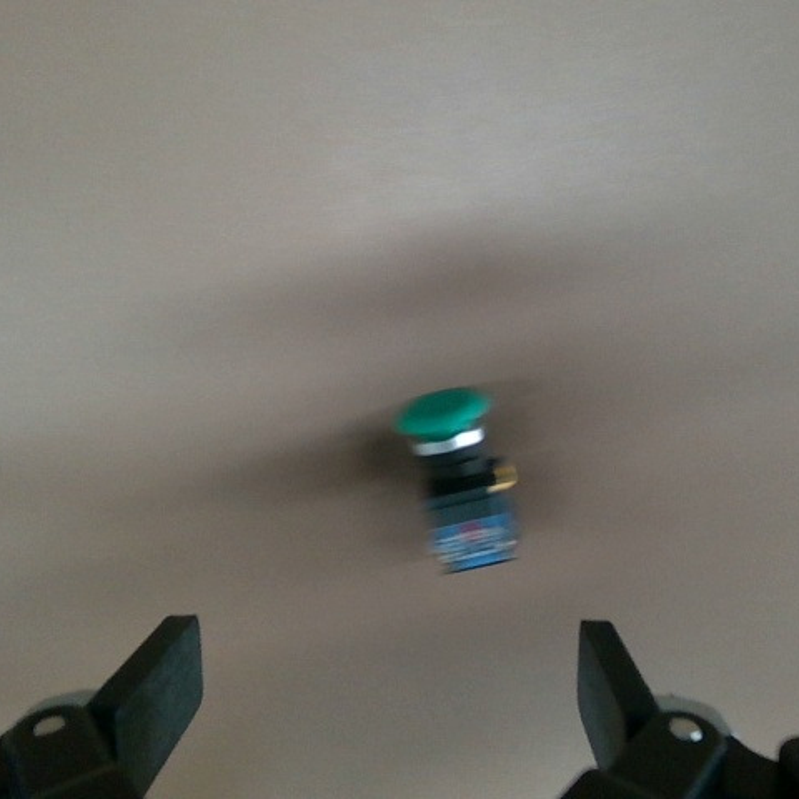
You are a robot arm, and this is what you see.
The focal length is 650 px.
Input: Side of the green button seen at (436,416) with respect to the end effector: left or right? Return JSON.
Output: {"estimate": "right"}
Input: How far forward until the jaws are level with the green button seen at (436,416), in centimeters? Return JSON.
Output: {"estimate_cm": 11.9}
